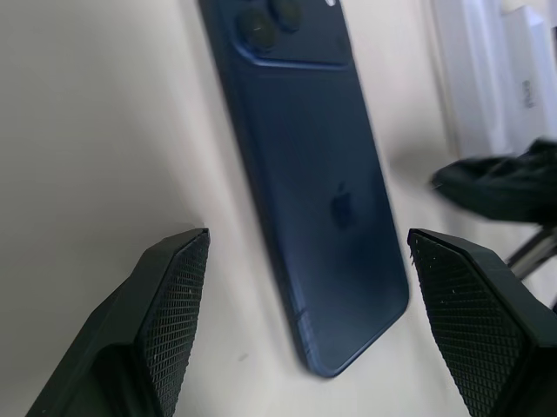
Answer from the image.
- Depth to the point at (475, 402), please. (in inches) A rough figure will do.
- 3 in
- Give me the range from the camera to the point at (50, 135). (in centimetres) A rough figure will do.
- 8 cm
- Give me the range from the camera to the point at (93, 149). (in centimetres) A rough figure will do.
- 8 cm
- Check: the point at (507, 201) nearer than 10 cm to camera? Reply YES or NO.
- NO
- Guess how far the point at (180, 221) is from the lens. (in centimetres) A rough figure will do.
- 9 cm
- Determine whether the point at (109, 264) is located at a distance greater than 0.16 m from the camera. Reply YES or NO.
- NO
